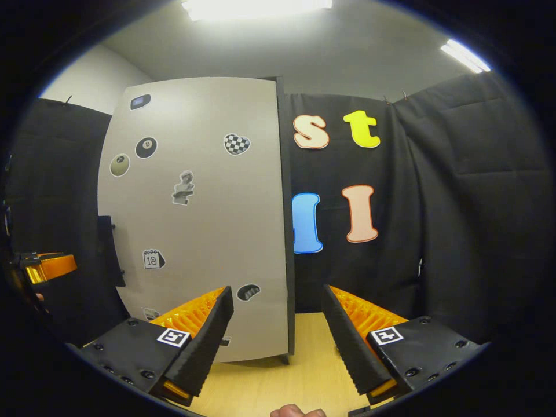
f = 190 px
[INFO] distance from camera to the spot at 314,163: 0.81 m.
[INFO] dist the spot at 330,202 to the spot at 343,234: 0.18 m.
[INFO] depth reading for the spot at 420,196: 0.70 m.
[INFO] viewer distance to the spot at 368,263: 0.79 m.
